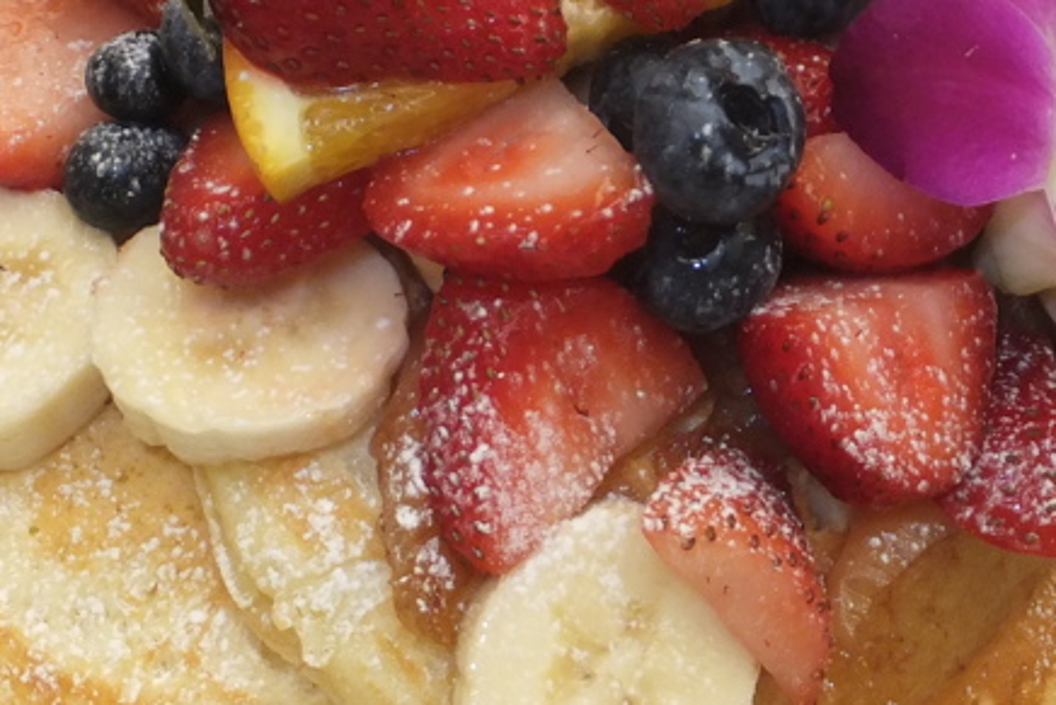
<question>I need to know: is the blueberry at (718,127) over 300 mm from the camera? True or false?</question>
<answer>false</answer>
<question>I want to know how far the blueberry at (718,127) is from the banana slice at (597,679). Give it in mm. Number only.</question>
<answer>57</answer>
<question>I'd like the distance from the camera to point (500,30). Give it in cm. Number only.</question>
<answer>19.4</answer>
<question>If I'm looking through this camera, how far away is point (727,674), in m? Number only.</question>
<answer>0.210</answer>
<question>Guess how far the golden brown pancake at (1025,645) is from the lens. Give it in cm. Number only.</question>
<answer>22.2</answer>
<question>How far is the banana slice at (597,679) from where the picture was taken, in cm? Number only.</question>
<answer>20.6</answer>
